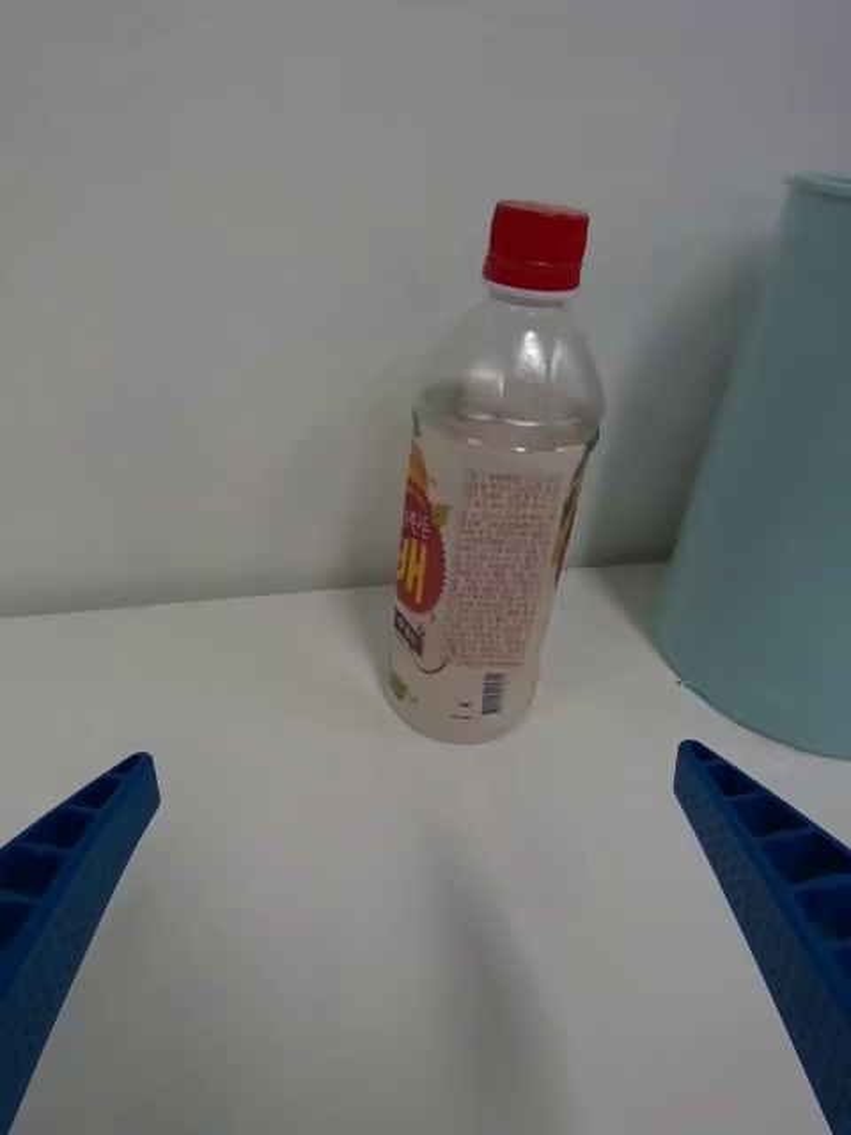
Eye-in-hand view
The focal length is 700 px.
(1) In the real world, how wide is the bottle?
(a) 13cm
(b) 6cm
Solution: b
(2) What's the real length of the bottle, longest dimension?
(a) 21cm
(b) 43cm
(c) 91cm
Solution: a
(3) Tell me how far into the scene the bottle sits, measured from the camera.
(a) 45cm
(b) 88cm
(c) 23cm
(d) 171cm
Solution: c
